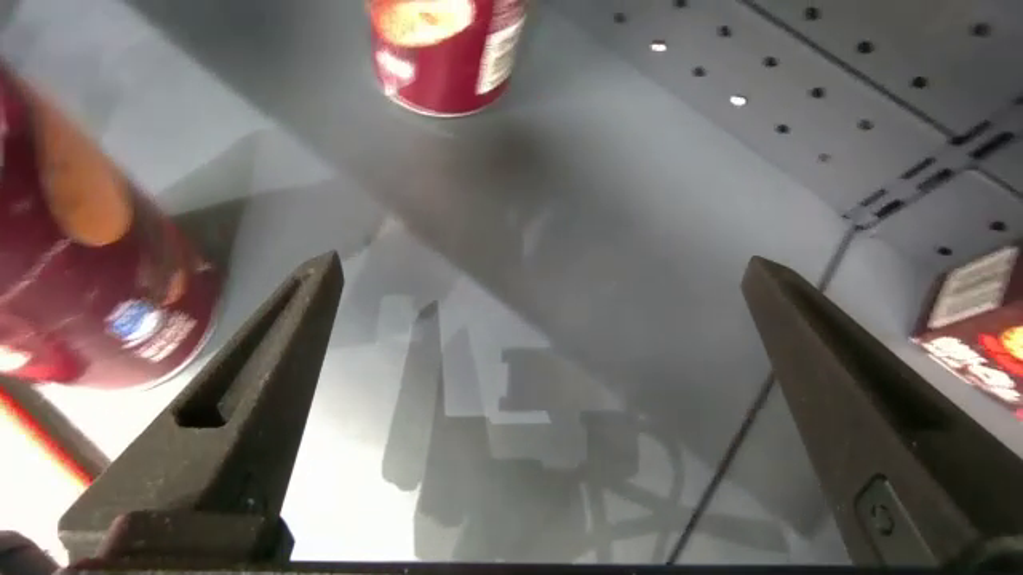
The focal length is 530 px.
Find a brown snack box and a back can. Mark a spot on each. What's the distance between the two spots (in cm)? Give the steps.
Brown snack box: pixel (975, 320), depth ≈ 22.4 cm
Back can: pixel (448, 56), depth ≈ 22.8 cm
Difference in the image plane ≈ 25.5 cm
Depth difference = 22.8 - 22.4 = 0.4 cm
Distance = √(difference in the image plane² + depth difference²) = √(25.5² + 0.4²) = 25.5 cm
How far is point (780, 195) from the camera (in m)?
0.28
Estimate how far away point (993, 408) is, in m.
0.25
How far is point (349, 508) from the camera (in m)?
0.18
